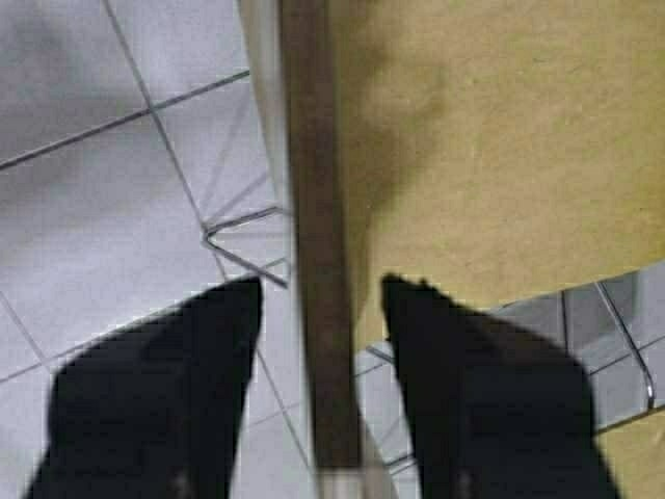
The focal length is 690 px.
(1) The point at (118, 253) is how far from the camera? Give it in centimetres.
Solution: 93.4 cm.
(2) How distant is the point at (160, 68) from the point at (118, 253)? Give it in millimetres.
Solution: 255 mm.
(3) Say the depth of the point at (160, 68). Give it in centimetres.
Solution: 84.2 cm.
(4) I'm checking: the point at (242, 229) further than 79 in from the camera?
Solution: No.
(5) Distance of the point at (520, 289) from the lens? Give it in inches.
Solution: 27.1 in.
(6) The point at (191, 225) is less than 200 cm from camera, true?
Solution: Yes.
